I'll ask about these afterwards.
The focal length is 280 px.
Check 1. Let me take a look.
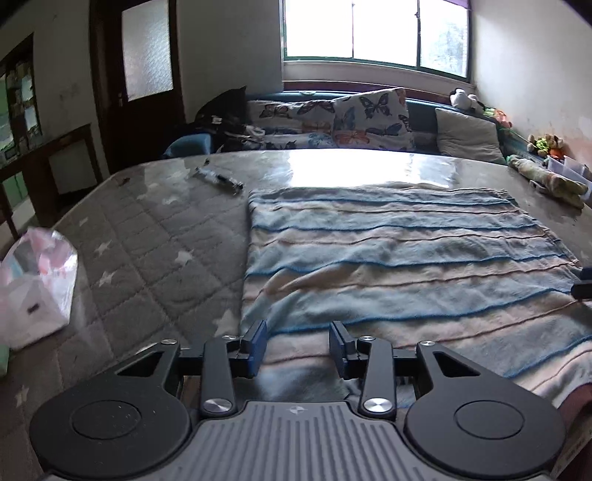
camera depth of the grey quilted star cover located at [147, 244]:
28.1 centimetres
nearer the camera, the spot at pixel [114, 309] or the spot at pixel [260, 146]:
The spot at pixel [114, 309]
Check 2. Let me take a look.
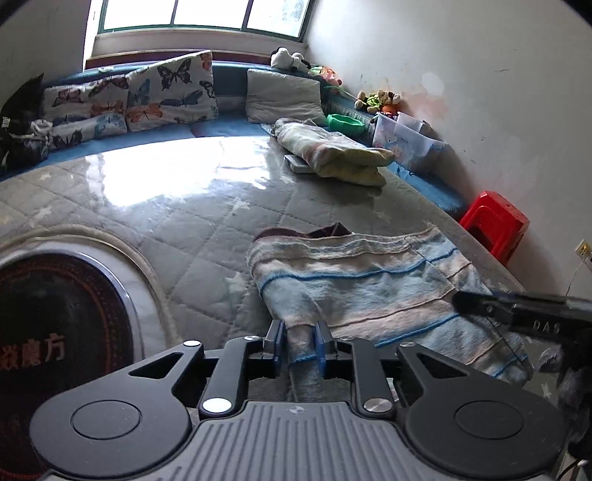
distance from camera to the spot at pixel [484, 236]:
117.0 centimetres
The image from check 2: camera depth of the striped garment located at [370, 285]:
21.9 centimetres
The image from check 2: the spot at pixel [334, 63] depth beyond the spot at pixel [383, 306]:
185.7 centimetres
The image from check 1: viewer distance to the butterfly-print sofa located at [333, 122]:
169.0 centimetres
